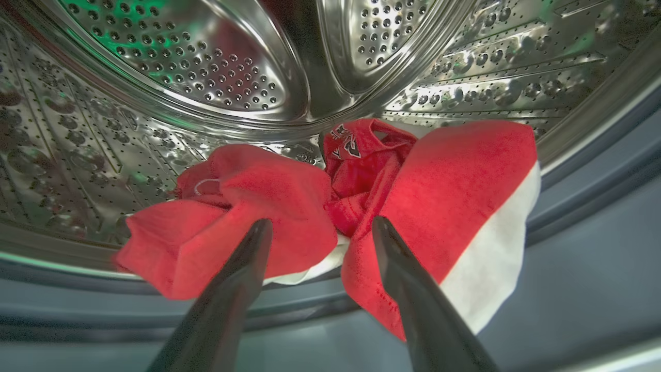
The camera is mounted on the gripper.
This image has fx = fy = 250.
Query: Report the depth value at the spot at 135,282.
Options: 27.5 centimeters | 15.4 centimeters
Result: 15.4 centimeters
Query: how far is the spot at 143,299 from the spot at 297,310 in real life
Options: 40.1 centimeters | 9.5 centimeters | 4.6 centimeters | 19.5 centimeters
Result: 9.5 centimeters
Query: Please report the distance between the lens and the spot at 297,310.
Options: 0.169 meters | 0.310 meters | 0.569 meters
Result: 0.169 meters
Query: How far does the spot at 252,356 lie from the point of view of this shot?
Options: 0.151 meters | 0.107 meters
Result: 0.151 meters
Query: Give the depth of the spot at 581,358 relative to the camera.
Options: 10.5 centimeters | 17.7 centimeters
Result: 10.5 centimeters
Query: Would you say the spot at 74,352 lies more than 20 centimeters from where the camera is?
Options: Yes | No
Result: No
